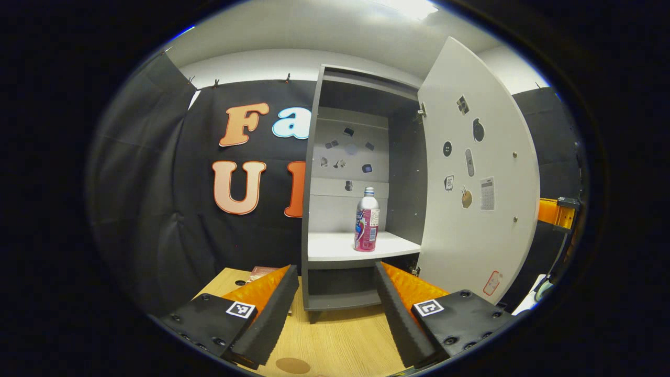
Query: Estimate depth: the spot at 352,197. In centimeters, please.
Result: around 69.0cm
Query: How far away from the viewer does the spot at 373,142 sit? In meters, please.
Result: around 0.723m
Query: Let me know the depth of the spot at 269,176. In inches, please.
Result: around 31.0in
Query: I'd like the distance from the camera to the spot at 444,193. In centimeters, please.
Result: around 37.1cm
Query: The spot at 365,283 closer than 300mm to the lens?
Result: nope
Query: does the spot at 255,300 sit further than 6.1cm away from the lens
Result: yep
